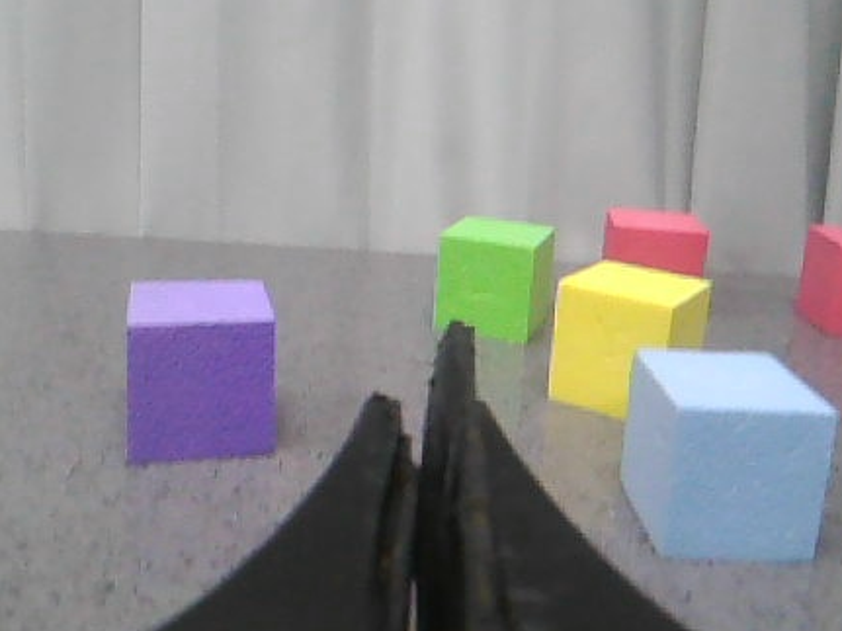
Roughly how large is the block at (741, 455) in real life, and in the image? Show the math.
Real size ≈ 8.0 cm
Endpoints: (624, 451), (831, 459)
Size in the image = √((831 − 624)² + (459 − 451)²) = 207 px
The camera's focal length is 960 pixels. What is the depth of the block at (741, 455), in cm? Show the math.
Depth = focal length × real size ÷ size in the image = 960 × 8.0 ÷ 207 = 37.1 cm
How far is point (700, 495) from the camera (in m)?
0.349
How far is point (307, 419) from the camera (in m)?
0.450
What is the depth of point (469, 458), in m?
0.102
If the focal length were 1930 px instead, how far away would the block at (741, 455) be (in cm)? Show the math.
Depth = focal length × real size ÷ size in the image = 1930 × 8.0 ÷ 207 = 74.6 cm
